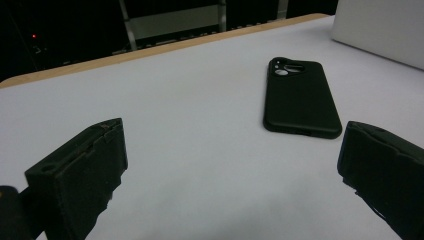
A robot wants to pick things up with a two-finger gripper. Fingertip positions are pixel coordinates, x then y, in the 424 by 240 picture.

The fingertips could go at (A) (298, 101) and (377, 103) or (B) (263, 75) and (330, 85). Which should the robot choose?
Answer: B

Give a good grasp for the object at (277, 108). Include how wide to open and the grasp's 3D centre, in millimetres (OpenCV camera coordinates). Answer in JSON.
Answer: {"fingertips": [[261, 89], [334, 95]], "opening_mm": 90, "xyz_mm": [108, -36, 277]}

